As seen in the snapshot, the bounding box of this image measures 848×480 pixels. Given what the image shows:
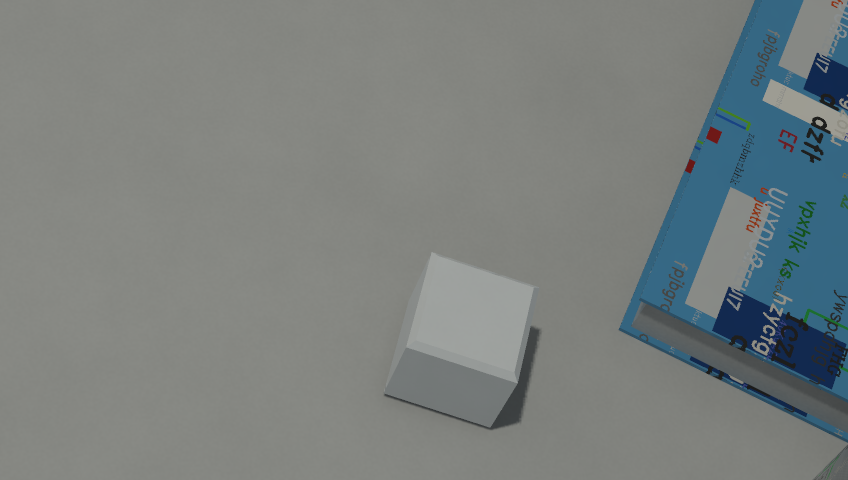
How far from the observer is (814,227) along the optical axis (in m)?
0.40

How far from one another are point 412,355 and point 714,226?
0.255ft

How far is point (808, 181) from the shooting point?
1.341ft

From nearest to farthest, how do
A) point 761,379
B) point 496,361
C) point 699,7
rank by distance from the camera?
point 496,361 < point 761,379 < point 699,7

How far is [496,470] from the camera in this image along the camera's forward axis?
0.37 metres

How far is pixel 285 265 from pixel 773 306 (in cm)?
10.0

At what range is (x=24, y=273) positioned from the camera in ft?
1.21

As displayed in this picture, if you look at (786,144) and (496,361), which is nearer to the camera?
(496,361)

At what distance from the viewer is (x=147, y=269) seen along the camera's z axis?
1.232ft

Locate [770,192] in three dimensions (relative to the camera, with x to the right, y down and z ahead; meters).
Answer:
(0.074, -0.010, 0.405)

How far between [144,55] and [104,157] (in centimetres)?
2.8

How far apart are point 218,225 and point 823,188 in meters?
0.13

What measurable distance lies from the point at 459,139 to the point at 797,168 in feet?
0.24

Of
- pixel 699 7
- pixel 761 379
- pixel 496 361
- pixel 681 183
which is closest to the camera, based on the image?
pixel 496 361

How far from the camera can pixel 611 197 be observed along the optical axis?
41.2 cm

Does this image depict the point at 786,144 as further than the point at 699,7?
No

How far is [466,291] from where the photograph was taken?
36.4cm

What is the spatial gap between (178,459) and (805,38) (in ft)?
0.57

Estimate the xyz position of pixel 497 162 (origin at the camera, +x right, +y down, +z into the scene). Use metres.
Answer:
(0.016, -0.017, 0.409)

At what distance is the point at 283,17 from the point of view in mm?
416

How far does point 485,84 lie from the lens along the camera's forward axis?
419mm

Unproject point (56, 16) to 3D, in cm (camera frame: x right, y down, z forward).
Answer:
(-7.8, -4.7, 40.2)
